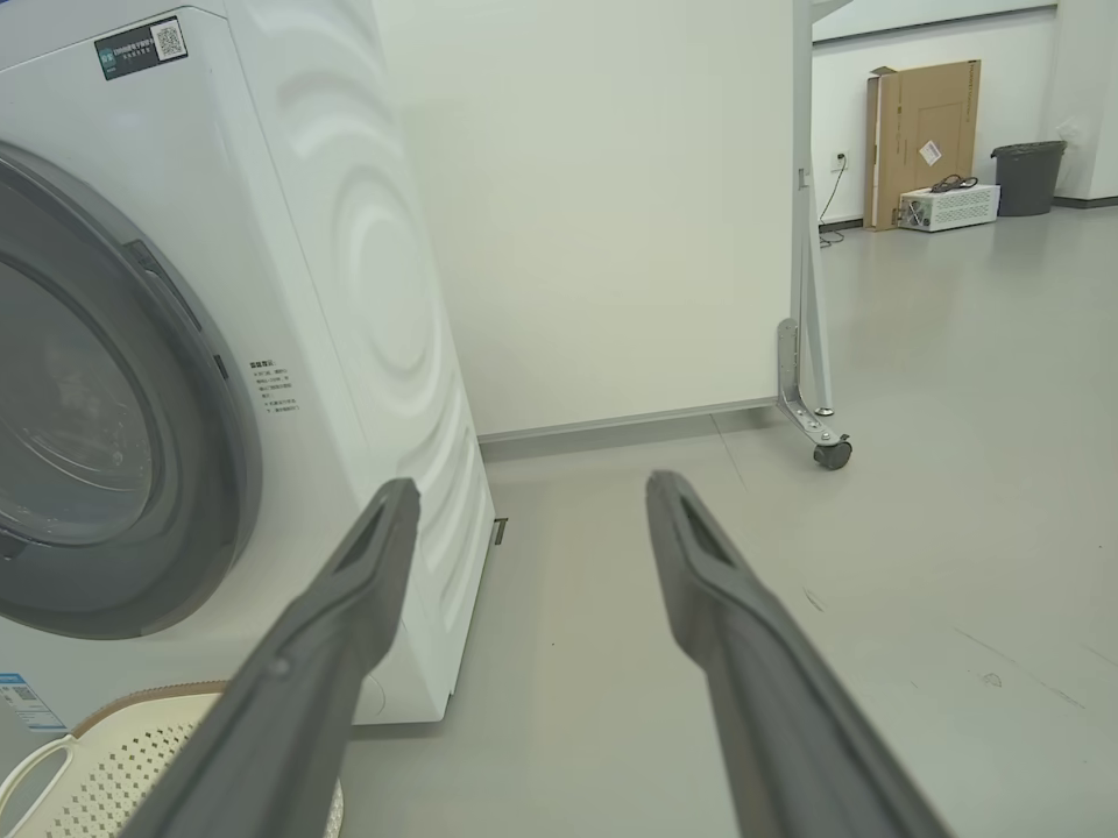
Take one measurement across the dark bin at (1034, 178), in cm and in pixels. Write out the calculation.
True span: about 27.1 cm
Edge pixels: (995, 182), (1058, 176)
Span in the image = sqrt((1058 - 995)^2 + (182 - 176)^2) = 63 px
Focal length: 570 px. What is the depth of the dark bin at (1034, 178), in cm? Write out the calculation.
Distance = focal length * true span / span in the image = 570 * 27.1 / 63 = 245.2 cm
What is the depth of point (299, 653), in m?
0.07
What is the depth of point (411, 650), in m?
0.57
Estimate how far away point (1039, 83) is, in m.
2.48
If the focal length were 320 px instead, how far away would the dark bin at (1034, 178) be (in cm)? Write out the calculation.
Distance = focal length * true span / span in the image = 320 * 27.1 / 63 = 137.7 cm
